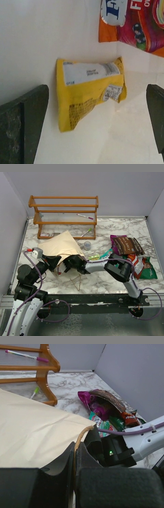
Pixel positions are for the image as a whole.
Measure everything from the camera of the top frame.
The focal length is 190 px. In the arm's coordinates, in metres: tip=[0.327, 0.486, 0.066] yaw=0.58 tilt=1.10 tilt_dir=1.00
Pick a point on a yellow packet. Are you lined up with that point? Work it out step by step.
Yellow packet: pixel (88, 92)
Going straight down, the gripper lands at: (65, 76)
Gap right in the picture ≈ 0.018 m
Gap up in the picture ≈ -0.024 m
Picture right, in the arm's axes = (cos(yaw), sin(yaw)) = (cos(0.58), sin(0.58)) = (0.836, 0.548)
Picture up, in the arm's axes = (-sin(yaw), cos(yaw)) = (-0.548, 0.836)
Move = gap right * picture right + gap up * picture up = 0.018 * (0.836, 0.548) + (-0.024) * (-0.548, 0.836) = (0.028, -0.010) m
Goal = tip + move = (0.327, 0.486) + (0.028, -0.010) = (0.355, 0.476) m
Distance to move = sqrt(0.028^2 + (-0.010)^2) = 0.030 m
Lined up (within 0.02 m)? 0.030 >= 0.02, so no
